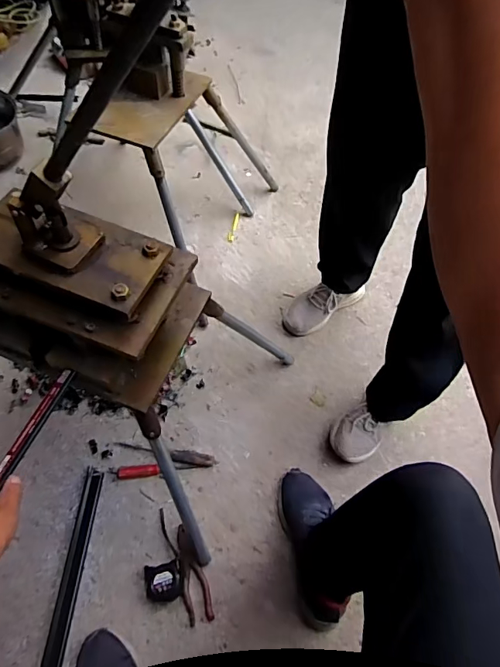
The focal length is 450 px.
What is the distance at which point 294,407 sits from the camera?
1089 mm

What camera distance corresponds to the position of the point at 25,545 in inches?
34.93

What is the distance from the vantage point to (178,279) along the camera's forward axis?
71.1cm

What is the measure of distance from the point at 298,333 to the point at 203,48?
152.8 centimetres

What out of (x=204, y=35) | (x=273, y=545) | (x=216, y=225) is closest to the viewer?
(x=273, y=545)

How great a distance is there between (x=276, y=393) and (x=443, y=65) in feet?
3.067

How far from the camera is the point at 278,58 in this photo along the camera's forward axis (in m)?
2.015

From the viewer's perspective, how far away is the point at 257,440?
3.421 ft

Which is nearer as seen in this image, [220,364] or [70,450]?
[70,450]

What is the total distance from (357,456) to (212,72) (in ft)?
5.520

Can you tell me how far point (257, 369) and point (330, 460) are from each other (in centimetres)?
28.6

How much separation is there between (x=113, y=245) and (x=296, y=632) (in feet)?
2.550

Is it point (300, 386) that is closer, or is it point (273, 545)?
point (273, 545)

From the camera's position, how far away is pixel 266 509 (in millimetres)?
962

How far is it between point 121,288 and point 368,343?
0.784 meters

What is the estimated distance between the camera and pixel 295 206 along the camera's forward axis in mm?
1478

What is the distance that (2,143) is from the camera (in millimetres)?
1359

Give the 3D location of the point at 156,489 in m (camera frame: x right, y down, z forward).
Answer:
(-0.202, 0.337, 0.963)

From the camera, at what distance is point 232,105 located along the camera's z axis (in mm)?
1772

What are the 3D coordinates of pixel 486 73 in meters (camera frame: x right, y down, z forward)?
(0.108, -0.119, 0.203)

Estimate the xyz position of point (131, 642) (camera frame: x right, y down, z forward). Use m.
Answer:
(-0.218, 0.567, 0.818)

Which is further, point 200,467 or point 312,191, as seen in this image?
point 312,191

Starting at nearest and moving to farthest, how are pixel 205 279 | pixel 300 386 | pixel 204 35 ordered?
pixel 300 386
pixel 205 279
pixel 204 35
